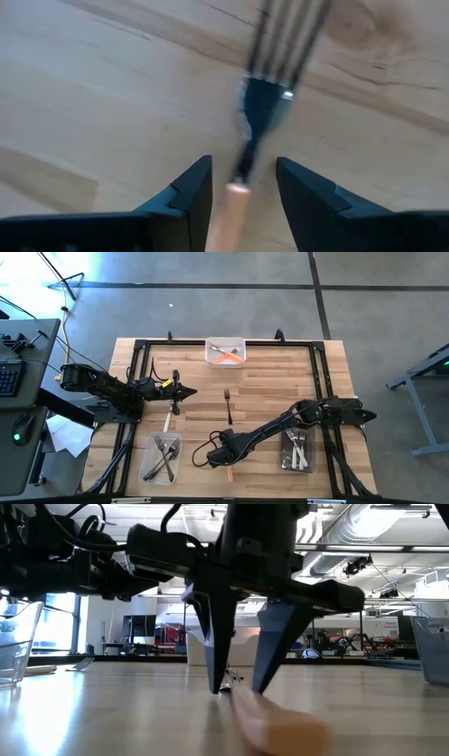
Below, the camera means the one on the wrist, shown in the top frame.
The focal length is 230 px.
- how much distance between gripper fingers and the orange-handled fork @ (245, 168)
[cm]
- 0.4cm.
